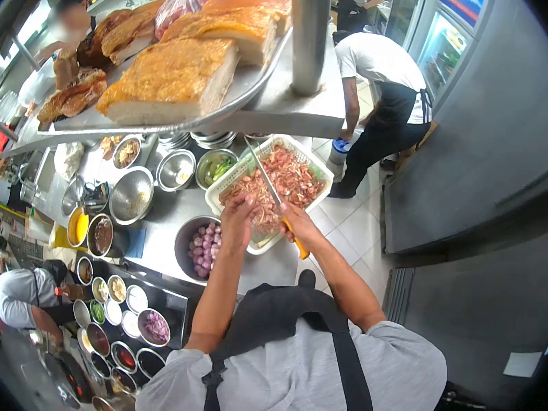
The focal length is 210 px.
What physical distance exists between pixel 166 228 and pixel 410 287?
1305 millimetres

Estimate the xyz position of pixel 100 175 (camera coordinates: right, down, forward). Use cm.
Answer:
(-86.5, -13.8, 78.0)

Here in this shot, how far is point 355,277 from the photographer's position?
446 mm

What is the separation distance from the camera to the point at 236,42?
5.32 inches

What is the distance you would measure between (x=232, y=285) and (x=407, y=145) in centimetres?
93.2

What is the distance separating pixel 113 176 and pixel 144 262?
16.30 inches

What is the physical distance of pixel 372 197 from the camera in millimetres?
1562

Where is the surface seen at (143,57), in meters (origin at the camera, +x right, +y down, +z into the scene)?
(-0.109, -0.124, 0.118)

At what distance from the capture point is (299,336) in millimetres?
275

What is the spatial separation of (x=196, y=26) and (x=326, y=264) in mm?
488

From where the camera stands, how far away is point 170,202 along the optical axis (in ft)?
2.529

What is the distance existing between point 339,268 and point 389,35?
2.257m

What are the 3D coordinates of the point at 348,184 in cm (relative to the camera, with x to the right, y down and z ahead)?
(51.5, -14.4, 138.8)

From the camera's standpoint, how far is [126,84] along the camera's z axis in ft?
0.344

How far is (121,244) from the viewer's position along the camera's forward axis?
675 mm

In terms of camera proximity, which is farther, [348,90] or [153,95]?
[348,90]

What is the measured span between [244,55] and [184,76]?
76mm

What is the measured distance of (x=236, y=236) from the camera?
0.465 meters

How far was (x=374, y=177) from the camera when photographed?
1597 mm
